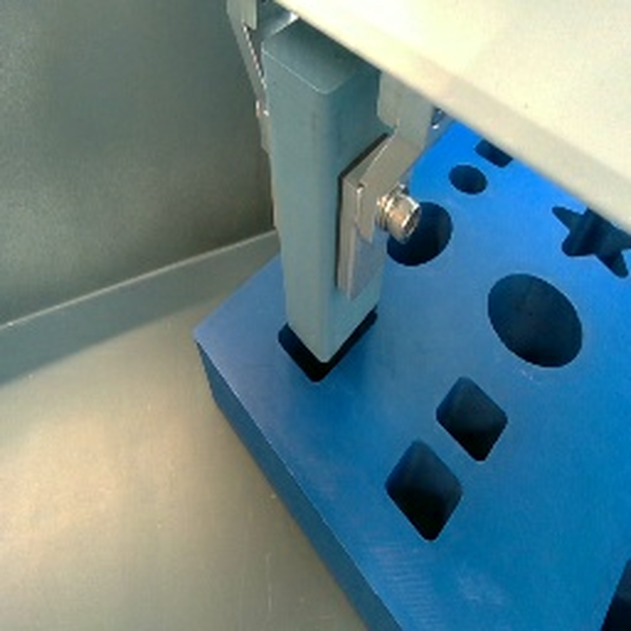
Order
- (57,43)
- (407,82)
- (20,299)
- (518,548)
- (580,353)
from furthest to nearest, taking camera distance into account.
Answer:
(20,299), (57,43), (580,353), (518,548), (407,82)

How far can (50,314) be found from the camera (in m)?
0.26

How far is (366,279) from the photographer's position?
147 millimetres

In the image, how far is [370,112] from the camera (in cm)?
11.1

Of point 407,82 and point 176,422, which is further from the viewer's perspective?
point 176,422

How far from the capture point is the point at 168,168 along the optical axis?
9.94 inches

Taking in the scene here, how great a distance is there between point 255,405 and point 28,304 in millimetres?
191

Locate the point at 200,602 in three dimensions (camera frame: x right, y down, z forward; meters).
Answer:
(-0.049, 0.099, 0.175)

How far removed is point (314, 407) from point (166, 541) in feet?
0.30

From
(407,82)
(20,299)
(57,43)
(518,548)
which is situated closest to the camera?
(407,82)

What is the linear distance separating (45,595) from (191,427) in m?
0.09

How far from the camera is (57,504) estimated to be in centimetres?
19.8

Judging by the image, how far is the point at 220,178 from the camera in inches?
10.48

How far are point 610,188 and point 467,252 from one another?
151 millimetres

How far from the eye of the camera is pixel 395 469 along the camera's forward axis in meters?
0.15

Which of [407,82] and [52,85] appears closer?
[407,82]

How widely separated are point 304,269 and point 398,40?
0.08 m

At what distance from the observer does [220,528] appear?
0.624 feet

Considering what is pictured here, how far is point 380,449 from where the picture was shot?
0.15 m

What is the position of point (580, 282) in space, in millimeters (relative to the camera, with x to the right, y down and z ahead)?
(138, -13, 194)

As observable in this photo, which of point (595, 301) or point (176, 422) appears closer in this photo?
point (595, 301)

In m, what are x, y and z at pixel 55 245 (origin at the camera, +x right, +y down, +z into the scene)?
(-0.164, -0.034, 0.248)

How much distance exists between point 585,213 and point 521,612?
17.7 cm
